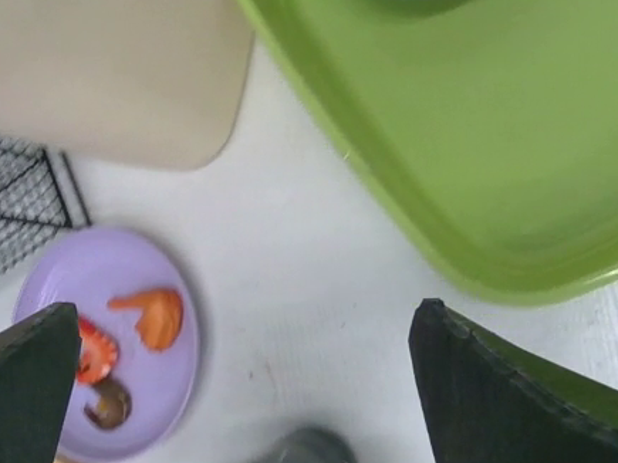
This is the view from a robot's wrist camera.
depth to the surface at (43,50) = 28.9 cm
pixel of the tray = (570,105)
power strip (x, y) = Not in this picture
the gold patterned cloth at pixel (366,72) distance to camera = No gold patterned cloth visible
